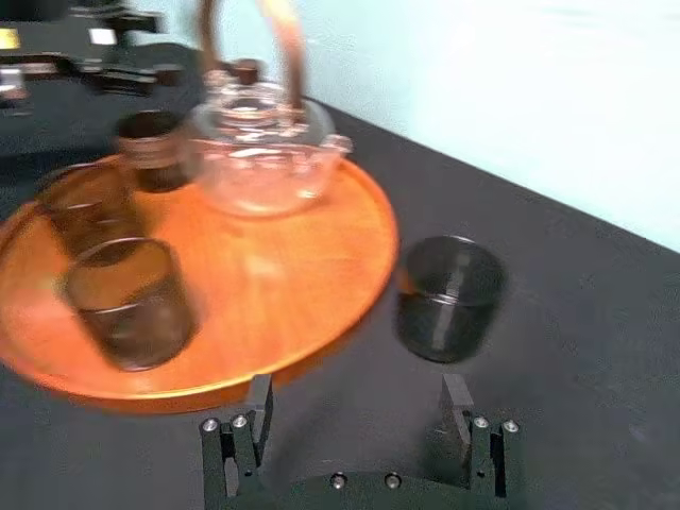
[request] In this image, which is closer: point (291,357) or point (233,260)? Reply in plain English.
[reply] That's point (291,357).
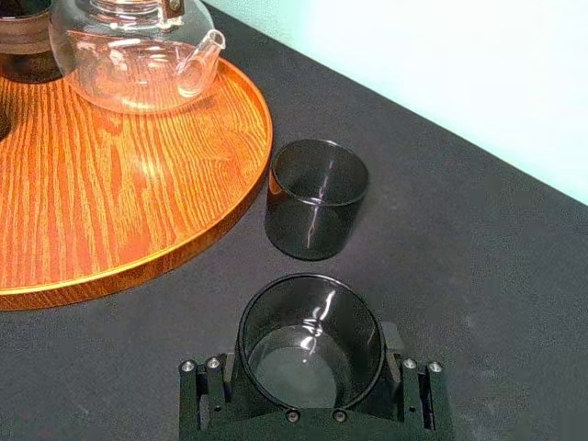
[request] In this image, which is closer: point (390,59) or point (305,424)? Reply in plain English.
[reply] That's point (305,424).
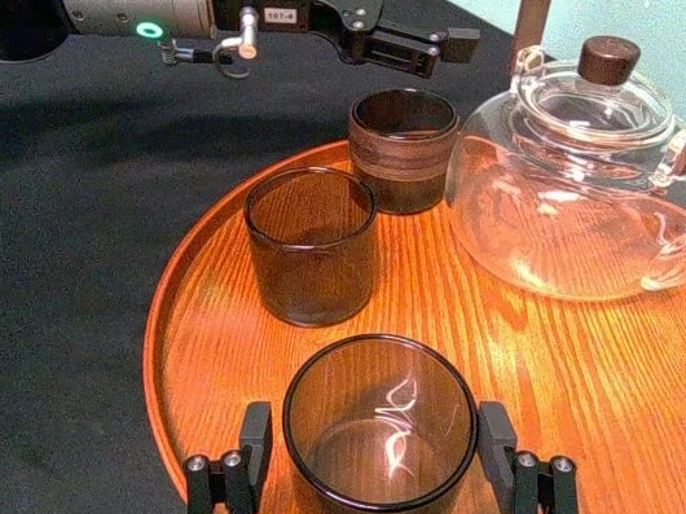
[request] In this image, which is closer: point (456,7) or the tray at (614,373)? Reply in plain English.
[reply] That's the tray at (614,373).
